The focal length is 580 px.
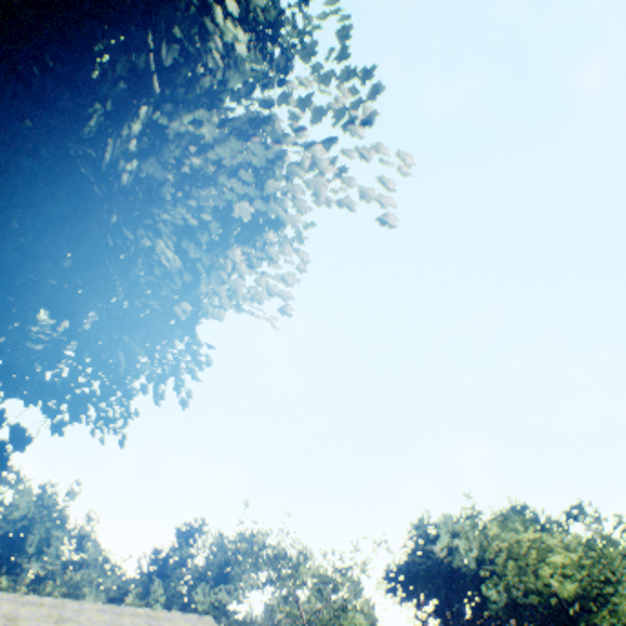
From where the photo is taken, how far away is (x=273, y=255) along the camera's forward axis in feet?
48.2

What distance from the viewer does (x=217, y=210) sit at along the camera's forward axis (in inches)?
440

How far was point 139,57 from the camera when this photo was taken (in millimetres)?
7423

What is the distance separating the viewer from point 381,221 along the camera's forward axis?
12.9 metres

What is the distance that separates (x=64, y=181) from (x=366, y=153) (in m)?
8.17

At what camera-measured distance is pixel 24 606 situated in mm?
24857

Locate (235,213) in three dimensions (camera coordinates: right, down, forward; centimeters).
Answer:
(-166, -199, 1205)

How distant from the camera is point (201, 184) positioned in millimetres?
8460

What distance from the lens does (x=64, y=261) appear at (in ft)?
22.6

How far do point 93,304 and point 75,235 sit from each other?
3.32ft

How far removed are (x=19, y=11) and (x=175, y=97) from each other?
1901mm

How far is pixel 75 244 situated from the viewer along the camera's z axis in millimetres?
7105

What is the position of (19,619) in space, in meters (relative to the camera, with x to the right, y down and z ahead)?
(-12.72, 13.19, 23.02)

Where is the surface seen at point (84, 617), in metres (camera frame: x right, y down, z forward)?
(-10.70, 14.18, 25.14)

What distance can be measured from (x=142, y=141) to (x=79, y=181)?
99 centimetres

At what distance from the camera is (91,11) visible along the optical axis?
6860 millimetres
